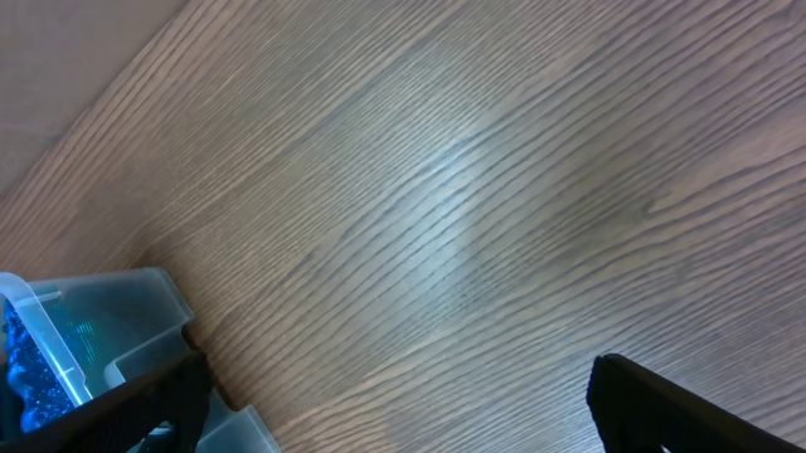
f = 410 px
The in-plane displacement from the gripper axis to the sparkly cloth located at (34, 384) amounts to 27 centimeters left and 16 centimeters down.
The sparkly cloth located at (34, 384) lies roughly 35 centimeters from the fingertips.
